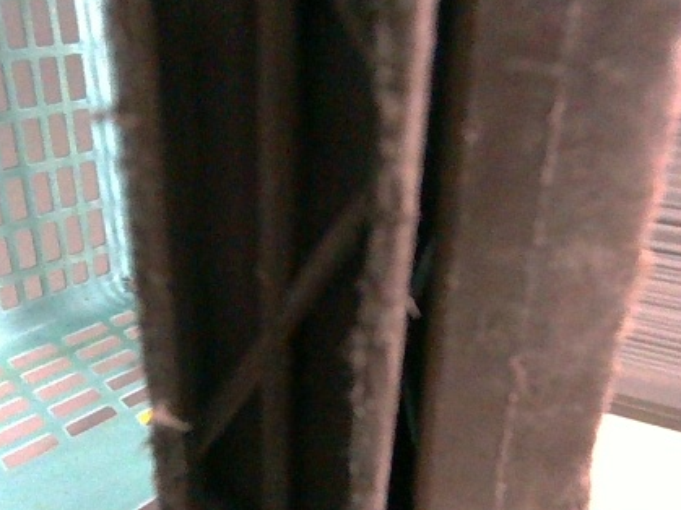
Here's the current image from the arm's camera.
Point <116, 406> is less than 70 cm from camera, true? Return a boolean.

true

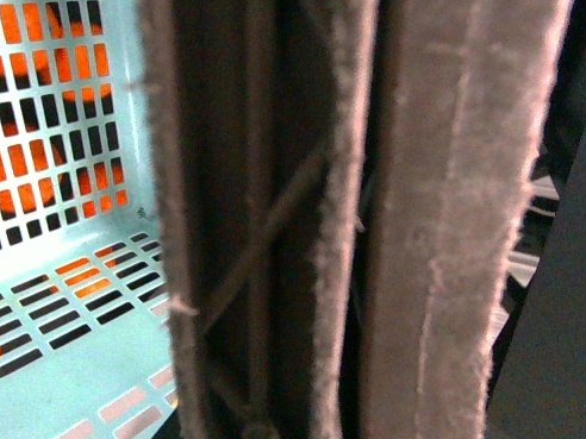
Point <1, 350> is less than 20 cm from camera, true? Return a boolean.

false

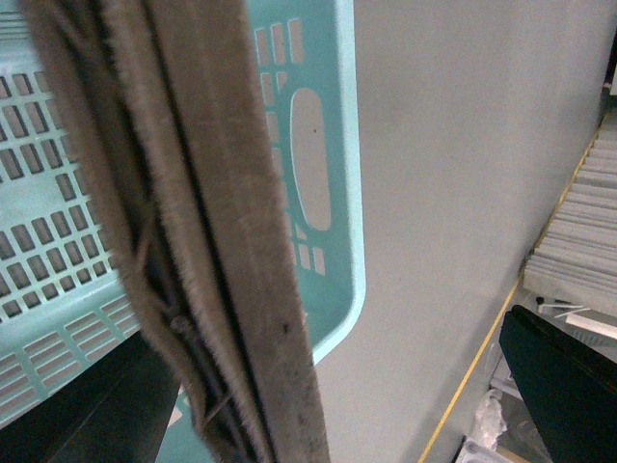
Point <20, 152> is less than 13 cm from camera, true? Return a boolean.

false

